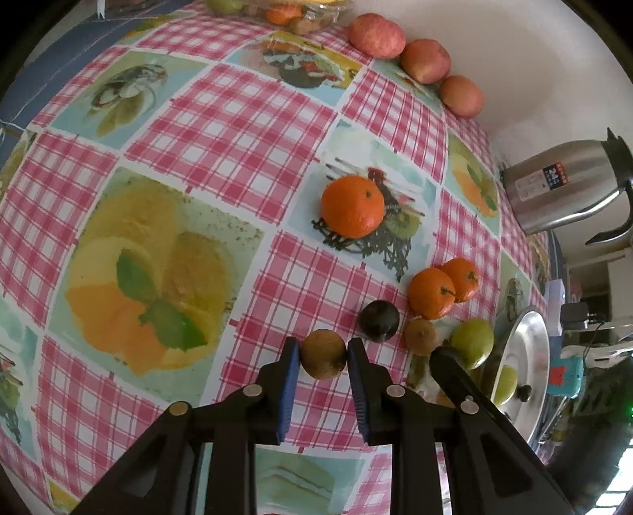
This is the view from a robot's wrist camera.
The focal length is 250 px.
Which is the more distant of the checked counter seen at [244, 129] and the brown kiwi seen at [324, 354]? the checked counter
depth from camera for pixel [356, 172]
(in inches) 7.2 inches
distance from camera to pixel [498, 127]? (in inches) 12.6 inches
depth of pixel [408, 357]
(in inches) 6.5 inches
